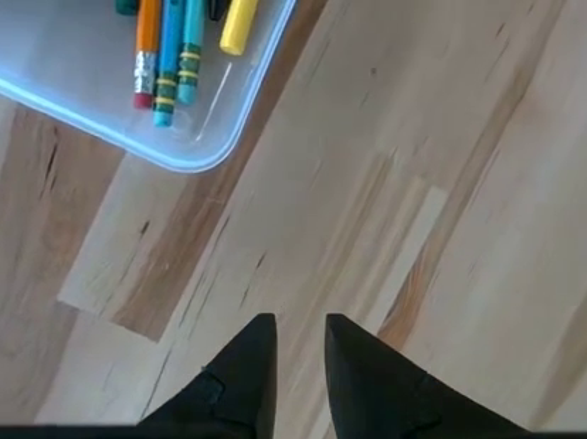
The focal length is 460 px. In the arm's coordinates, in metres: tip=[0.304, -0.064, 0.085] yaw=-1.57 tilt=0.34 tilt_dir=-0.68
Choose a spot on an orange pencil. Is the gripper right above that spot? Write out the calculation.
Orange pencil: pixel (145, 30)
Spot straight below the gripper: (243, 285)
Gap right in the image ≈ -0.039 m
Gap up in the image ≈ 0.095 m
Image right, in the arm's axes = (cos(yaw), sin(yaw)) = (cos(-1.57), sin(-1.57)) = (0.001, -1.000)
Image up, in the arm's axes = (-sin(yaw), cos(yaw)) = (1.000, 0.001)
Move = gap right · image right + gap up · image up = -0.039 · (0.001, -1.000) + 0.095 · (1.000, 0.001) = (0.095, 0.039) m
New position = tip + move = (0.304, -0.064) + (0.095, 0.039) = (0.399, -0.025) m
Distance to move = √(0.095² + 0.039²) = 0.103 m
Lined up (within 0.02 m)? 0.103 ≥ 0.02, so no
